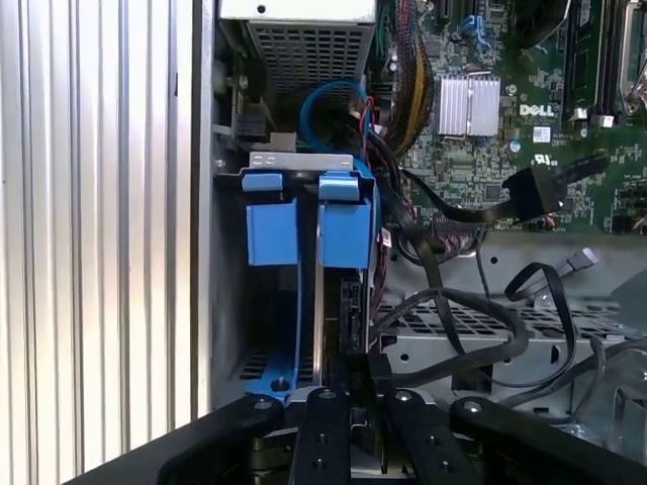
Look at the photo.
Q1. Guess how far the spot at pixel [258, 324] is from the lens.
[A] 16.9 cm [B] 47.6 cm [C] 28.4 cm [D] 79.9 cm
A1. C

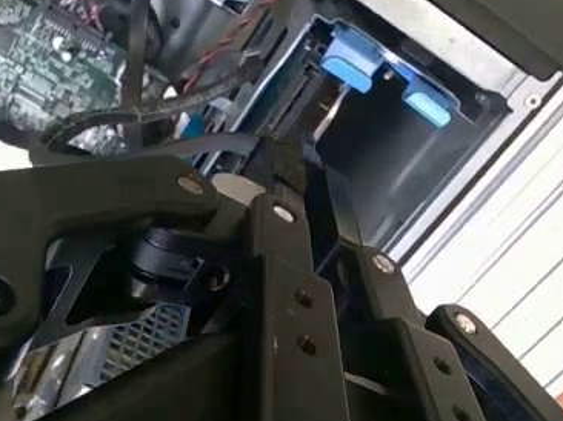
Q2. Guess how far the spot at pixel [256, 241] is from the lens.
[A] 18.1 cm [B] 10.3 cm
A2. B

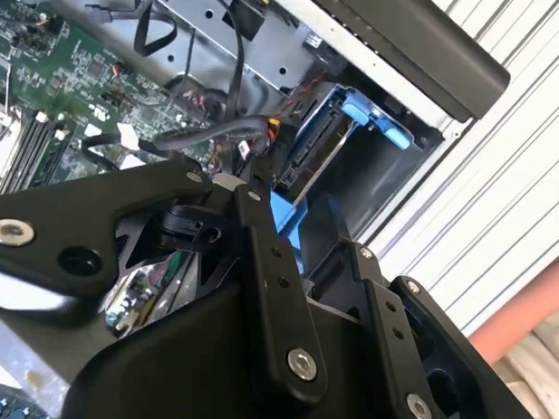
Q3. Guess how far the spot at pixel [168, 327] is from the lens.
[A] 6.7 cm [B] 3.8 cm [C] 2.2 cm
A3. A

